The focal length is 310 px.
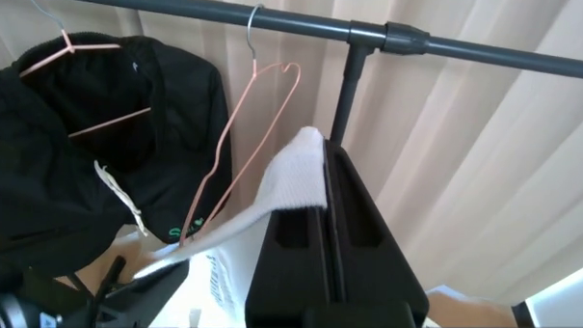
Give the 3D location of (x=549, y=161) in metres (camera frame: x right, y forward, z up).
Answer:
(0.652, 0.783, 0.006)

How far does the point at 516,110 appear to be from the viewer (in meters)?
0.70

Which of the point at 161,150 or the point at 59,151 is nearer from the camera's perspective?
the point at 59,151

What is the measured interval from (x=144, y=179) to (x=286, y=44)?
1.330 ft

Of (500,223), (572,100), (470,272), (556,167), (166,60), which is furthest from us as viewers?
(470,272)

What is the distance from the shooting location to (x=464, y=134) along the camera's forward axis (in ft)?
2.52

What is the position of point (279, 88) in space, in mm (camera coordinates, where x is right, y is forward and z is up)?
(-29, 775, 185)

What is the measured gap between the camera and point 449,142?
79.6 centimetres

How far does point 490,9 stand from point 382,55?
207 millimetres

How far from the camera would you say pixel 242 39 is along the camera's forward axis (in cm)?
67.6

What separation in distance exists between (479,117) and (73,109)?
819mm

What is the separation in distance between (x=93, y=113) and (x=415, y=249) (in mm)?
1111

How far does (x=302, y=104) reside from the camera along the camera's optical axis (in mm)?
773

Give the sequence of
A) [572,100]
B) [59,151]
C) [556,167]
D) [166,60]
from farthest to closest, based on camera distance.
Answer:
[556,167]
[572,100]
[166,60]
[59,151]

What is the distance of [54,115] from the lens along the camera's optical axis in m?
0.45

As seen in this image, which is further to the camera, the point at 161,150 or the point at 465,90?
the point at 465,90

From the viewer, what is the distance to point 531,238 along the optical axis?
1.02 metres

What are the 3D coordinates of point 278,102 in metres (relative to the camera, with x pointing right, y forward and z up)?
(-0.032, 0.803, 0.155)

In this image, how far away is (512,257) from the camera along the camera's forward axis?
3.681 feet

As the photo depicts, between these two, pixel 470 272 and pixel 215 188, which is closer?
pixel 215 188

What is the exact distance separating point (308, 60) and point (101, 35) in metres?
0.39

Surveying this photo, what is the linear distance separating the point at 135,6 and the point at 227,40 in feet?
0.99

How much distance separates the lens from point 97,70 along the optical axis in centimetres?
51.5
